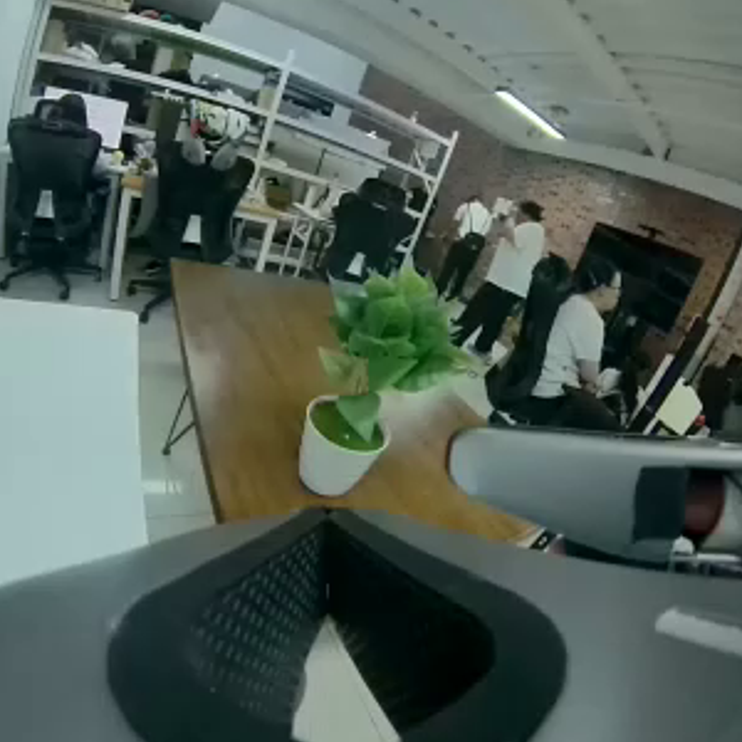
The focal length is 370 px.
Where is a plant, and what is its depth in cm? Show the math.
Pixel: (392, 330)
Endpoints: (334, 287), (416, 390)
Size in the image = √((416 - 334)² + (390 - 287)²) = 132 px
Actual size ≈ 14.4 cm
Distance from the camera = focal length · actual size / size in the image = 370 · 14.4 / 132 = 40.4 cm
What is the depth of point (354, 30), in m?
3.274
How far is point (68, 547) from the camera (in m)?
0.260
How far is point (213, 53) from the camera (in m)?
2.655
